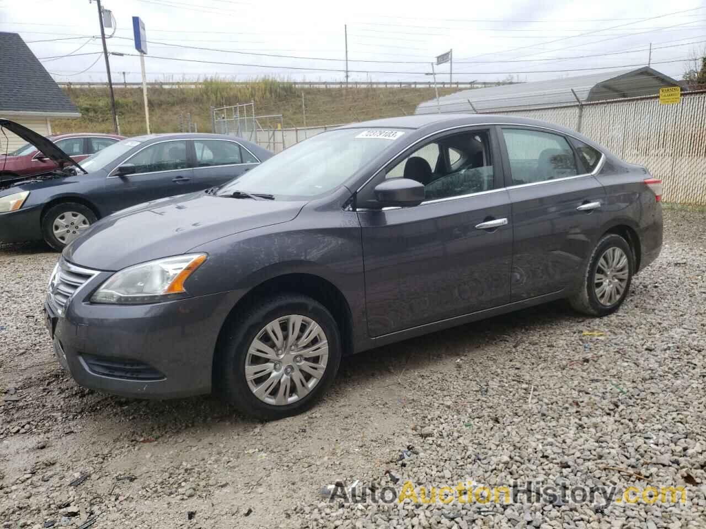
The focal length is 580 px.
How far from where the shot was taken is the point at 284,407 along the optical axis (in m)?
3.26

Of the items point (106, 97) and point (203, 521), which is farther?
point (106, 97)

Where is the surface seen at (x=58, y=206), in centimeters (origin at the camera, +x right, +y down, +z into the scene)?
(-400, -79, 788)

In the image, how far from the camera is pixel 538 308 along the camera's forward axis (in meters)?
5.22

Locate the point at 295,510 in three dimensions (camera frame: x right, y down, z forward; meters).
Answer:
(-0.25, 1.08, 2.54)

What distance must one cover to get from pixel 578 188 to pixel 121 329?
3431 mm

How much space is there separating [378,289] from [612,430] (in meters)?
1.49

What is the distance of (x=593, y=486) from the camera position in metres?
2.63

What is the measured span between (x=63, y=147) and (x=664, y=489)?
41.0 feet

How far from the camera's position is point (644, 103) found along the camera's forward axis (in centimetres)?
1203

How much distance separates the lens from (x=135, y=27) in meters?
29.0

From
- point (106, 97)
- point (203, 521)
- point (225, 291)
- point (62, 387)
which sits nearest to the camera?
point (203, 521)

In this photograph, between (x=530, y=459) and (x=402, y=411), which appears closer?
(x=530, y=459)

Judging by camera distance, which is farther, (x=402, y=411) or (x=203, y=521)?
(x=402, y=411)

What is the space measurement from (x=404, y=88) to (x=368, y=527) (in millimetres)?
57955

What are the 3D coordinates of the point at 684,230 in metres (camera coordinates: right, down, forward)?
(5.13, -0.53, 8.96)

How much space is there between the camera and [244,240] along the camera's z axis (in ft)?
10.2

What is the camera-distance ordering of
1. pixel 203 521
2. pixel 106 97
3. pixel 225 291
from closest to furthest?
pixel 203 521
pixel 225 291
pixel 106 97

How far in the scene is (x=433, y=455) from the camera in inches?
114

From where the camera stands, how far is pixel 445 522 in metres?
2.42

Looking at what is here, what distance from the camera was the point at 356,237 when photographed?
3416 millimetres

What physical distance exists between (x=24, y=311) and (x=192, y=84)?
54038 mm

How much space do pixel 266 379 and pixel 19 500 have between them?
4.12ft
